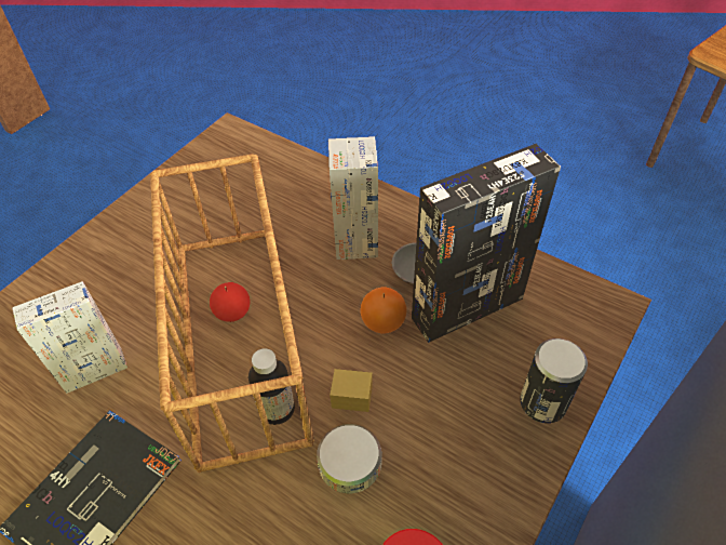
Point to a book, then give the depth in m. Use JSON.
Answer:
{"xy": [93, 488], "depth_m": 0.840}

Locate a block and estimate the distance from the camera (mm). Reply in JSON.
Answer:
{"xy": [351, 390], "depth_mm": 893}

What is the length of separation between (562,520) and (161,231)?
4.016 ft

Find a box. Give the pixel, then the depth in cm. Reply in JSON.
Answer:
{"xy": [70, 336], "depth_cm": 86.7}

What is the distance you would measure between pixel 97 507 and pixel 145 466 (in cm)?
7.3

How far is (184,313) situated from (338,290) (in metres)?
0.245

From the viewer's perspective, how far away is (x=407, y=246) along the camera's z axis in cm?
108.2

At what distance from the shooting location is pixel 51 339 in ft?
2.797

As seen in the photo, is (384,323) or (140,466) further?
(384,323)

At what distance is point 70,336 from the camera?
867 mm

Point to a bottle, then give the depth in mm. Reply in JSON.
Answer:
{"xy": [274, 399], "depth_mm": 851}

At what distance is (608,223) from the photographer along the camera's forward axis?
221.4 cm

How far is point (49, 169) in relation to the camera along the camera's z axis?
8.024 ft

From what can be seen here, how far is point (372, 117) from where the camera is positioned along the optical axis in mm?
2606

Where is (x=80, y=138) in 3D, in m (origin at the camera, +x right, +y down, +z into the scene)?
(-1.116, -0.528, 2.555)

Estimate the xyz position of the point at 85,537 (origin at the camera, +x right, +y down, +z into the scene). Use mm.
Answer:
(-343, 328, 800)

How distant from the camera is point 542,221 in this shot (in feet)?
2.918

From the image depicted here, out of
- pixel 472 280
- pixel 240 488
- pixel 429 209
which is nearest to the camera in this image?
pixel 429 209

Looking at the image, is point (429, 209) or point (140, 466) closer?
point (429, 209)

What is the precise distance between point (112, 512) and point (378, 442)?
0.348 meters

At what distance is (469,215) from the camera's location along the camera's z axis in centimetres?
79.6
